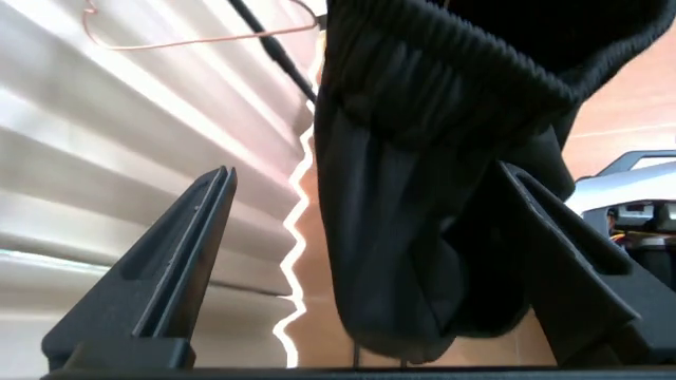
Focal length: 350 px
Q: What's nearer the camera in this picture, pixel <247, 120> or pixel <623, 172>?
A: pixel <623, 172>
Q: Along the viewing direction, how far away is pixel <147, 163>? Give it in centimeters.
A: ~78.8cm
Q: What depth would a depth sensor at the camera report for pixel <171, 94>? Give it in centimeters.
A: ~83.3cm
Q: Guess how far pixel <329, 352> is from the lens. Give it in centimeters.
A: ~122.0cm
